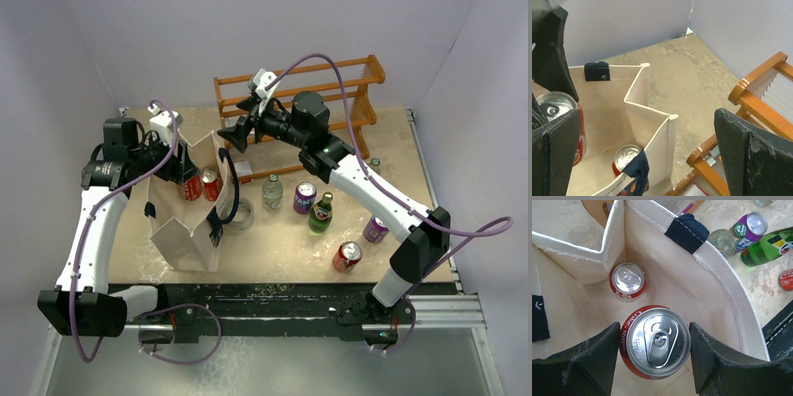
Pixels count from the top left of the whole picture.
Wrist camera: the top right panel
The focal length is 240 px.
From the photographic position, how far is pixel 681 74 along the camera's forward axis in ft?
2.322

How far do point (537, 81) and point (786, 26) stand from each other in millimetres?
510

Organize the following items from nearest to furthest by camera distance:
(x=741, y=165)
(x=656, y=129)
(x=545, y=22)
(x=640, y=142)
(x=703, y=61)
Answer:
(x=741, y=165)
(x=545, y=22)
(x=656, y=129)
(x=640, y=142)
(x=703, y=61)

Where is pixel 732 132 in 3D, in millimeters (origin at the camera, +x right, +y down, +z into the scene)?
(34, 17, 121)

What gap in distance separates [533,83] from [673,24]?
60.2 cm

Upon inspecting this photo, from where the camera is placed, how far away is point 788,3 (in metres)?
0.507

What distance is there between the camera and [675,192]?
46.4 cm

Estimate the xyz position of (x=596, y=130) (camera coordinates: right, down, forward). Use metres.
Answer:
(-0.133, 0.065, 0.478)

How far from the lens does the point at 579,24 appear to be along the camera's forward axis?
637 millimetres

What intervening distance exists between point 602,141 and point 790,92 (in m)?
0.367

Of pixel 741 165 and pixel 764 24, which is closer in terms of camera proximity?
pixel 741 165

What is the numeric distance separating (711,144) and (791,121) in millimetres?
128

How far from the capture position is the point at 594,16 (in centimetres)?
64.3

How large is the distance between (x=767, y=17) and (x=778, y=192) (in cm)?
57.2

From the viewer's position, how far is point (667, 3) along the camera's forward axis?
29.07 inches

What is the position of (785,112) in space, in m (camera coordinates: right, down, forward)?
(0.145, 0.017, 0.290)

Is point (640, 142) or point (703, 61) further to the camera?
point (703, 61)

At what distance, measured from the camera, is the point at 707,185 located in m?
0.510

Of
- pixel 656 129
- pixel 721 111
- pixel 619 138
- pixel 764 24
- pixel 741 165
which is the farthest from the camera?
pixel 764 24

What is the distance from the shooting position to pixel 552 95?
0.280 m

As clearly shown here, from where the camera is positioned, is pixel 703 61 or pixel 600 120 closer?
pixel 600 120

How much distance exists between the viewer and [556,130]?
0.108 metres
